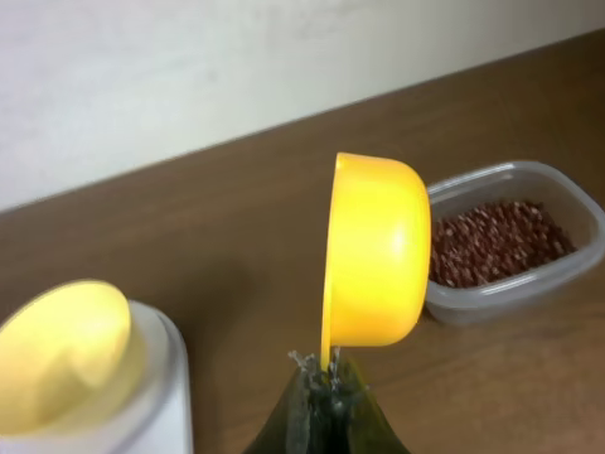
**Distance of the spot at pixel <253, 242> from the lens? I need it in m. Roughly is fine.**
0.46 m

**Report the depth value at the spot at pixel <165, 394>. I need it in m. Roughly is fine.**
0.33 m

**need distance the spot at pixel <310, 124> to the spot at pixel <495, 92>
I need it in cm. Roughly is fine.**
27 cm

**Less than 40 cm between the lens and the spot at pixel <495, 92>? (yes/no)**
no

